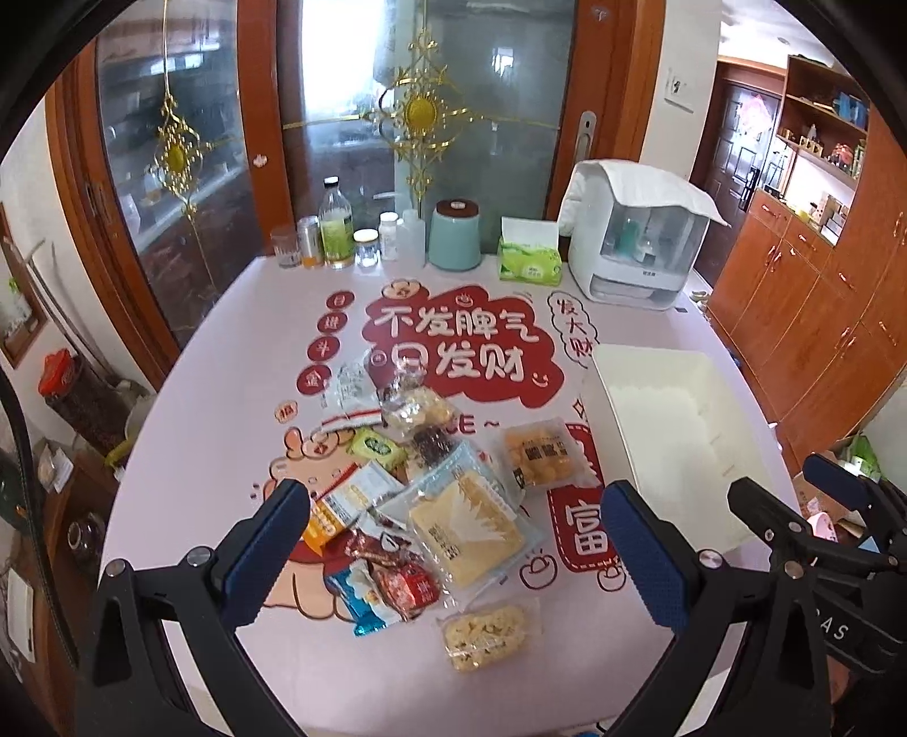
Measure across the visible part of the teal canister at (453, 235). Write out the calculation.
True size ~ 10.0 cm
Edges: (429, 235), (479, 235)
Size in the image = 479 - 429 = 50 px
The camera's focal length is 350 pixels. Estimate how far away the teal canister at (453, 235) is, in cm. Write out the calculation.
Distance from the camera = focal length * true size / size in the image = 350 * 10.0 / 50 = 70.0 cm
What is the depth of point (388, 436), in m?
0.438
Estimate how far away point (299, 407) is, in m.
0.461
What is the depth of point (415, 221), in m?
0.637
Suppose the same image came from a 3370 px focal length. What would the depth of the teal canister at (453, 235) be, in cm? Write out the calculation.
Distance from the camera = focal length * true size / size in the image = 3370 * 10.0 / 50 = 674.0 cm
